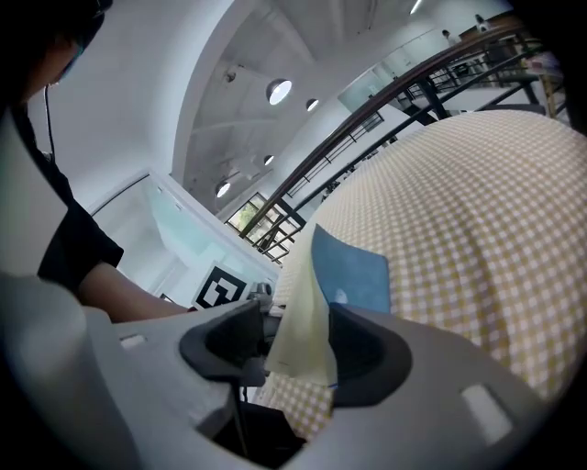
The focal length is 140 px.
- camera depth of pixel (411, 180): 29 centimetres
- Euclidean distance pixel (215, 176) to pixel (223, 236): 427 centimetres
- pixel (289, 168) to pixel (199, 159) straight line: 439 centimetres
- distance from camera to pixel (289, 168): 675 centimetres
